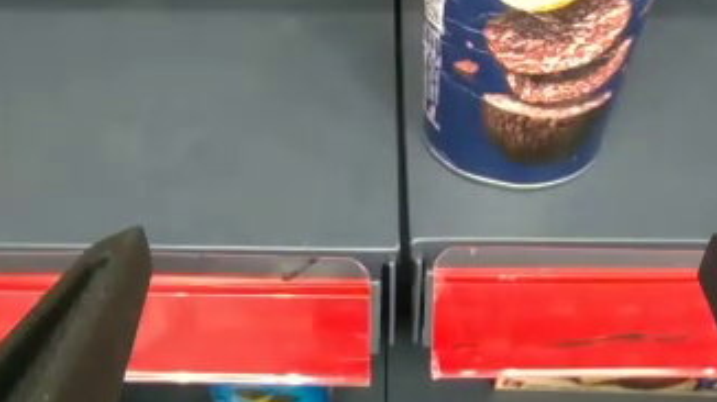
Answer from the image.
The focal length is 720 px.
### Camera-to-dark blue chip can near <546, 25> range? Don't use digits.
nine inches

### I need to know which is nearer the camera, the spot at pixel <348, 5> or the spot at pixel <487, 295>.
the spot at pixel <487, 295>

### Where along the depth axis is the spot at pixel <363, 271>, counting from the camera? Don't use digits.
ten inches

